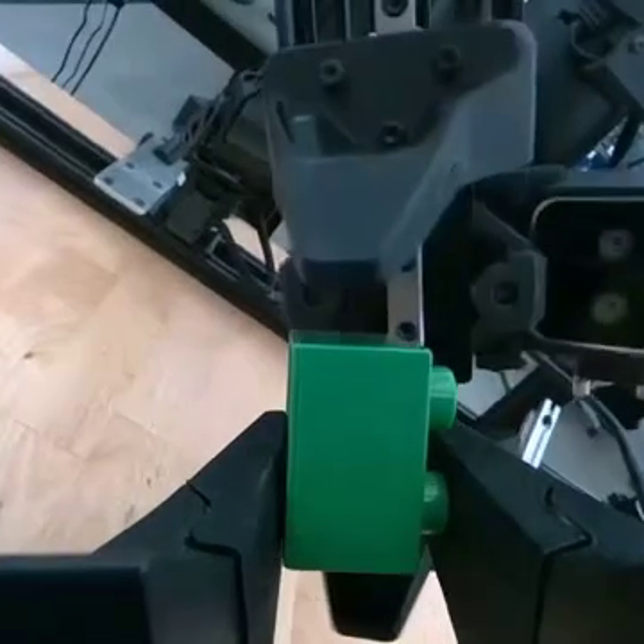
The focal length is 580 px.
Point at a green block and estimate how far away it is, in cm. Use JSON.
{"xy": [364, 455], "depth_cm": 8.5}
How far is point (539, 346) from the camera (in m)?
0.165
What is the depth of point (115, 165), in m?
0.518
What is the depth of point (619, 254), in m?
0.152
